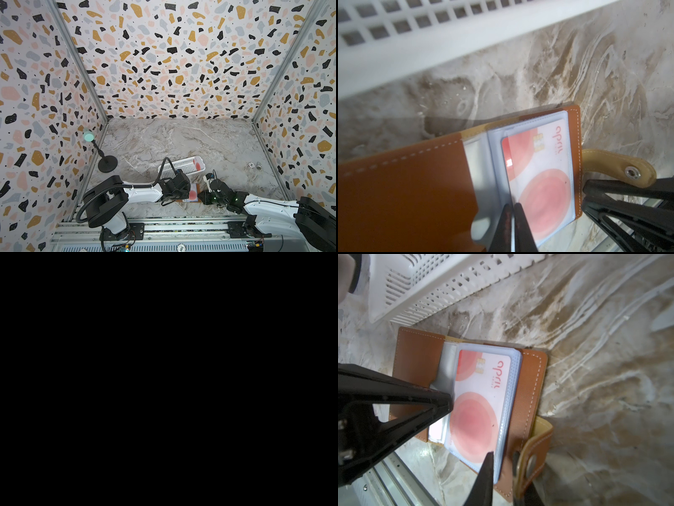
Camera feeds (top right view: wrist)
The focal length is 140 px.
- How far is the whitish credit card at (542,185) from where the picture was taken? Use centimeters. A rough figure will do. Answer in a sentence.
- The camera is separated from the whitish credit card at (542,185) by 11 centimeters.
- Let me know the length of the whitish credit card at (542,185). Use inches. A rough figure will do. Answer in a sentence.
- A ruler laid along the whitish credit card at (542,185) would read about 3 inches.
